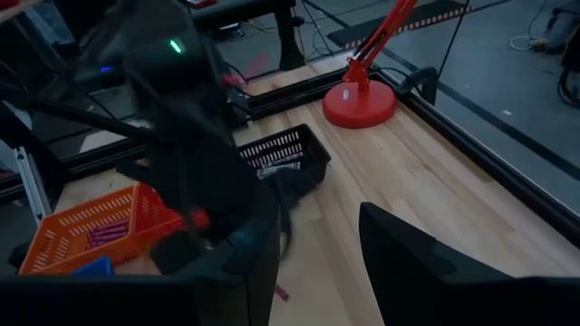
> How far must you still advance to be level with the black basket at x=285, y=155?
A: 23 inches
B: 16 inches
B
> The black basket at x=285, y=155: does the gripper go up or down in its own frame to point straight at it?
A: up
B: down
B
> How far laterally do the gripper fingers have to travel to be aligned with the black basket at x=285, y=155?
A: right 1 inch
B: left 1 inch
B
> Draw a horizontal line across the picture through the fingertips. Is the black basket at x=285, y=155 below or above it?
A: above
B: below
A
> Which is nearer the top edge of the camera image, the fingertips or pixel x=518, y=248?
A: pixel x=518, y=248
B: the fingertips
B
